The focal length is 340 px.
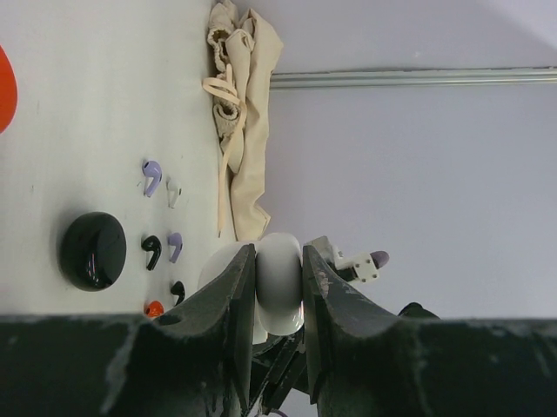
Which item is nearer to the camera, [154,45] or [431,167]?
[154,45]

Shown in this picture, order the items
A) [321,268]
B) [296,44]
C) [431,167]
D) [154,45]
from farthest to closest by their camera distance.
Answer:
[431,167]
[296,44]
[154,45]
[321,268]

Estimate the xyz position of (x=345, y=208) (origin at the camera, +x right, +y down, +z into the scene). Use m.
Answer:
(0.152, 0.001, 0.848)

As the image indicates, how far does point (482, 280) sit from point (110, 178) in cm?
84.8

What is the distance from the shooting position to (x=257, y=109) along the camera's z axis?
0.643 metres

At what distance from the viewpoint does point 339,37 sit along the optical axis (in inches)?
28.80

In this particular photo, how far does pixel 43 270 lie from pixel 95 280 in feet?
0.090

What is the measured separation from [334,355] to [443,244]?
85.0 centimetres

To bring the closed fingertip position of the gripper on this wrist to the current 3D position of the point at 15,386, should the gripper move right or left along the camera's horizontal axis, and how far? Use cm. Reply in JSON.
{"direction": "left", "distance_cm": 2.2}

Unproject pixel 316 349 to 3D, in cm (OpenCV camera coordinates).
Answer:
(0.9, 4.0, 9.6)

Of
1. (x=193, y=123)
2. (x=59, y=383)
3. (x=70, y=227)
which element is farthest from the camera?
(x=193, y=123)

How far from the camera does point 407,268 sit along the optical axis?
822 millimetres

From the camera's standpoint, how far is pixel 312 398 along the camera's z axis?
0.106m

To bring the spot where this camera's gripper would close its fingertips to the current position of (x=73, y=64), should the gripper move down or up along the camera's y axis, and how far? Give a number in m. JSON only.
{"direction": "up", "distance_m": 0.107}

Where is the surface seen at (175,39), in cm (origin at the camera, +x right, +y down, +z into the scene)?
(-12.7, -19.6, 39.2)

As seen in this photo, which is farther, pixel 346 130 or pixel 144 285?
pixel 346 130

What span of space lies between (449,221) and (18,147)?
0.858 metres

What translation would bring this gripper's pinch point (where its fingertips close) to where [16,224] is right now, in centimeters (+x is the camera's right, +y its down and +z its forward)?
(-12.6, -1.1, 1.2)

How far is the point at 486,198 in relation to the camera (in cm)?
83.2

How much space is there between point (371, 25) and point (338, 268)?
0.612m

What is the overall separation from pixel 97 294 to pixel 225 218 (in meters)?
0.445

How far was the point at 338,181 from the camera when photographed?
0.858 metres

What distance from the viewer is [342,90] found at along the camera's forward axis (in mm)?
886

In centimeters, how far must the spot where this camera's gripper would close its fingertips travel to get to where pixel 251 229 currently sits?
62.5

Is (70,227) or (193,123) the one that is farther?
(193,123)

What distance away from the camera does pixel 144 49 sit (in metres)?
0.307

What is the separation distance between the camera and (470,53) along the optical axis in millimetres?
797
